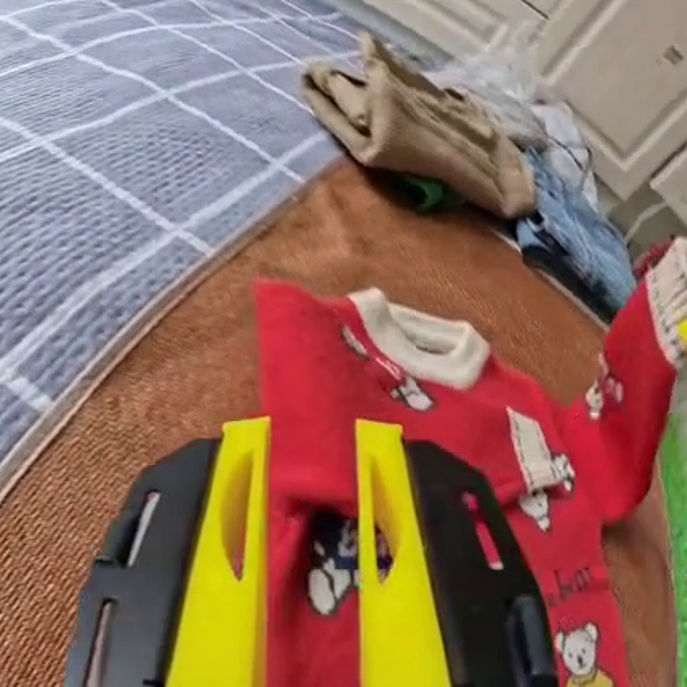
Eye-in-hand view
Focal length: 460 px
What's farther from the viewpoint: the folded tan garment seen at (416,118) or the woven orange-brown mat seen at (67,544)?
The folded tan garment.
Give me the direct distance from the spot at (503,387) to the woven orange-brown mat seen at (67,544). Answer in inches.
27.8 inches.
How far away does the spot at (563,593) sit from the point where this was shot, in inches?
23.5 inches.
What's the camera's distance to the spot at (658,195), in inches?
84.5 inches.
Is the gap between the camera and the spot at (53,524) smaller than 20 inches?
Yes.
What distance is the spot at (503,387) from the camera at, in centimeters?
79.0 centimeters.
